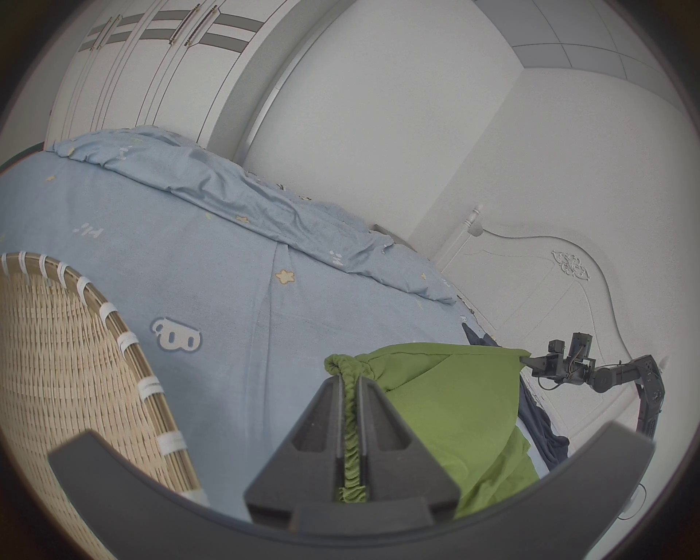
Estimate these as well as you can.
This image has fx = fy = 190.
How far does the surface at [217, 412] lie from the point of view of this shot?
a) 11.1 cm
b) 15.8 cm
a)
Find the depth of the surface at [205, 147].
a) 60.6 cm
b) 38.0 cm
a)
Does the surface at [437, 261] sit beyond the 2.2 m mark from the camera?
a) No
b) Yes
a)
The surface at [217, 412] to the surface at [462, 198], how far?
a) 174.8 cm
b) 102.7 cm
a)
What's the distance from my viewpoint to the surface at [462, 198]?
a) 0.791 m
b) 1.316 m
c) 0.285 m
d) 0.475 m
b)
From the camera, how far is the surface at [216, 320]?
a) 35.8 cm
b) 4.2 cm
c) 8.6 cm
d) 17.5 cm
d)
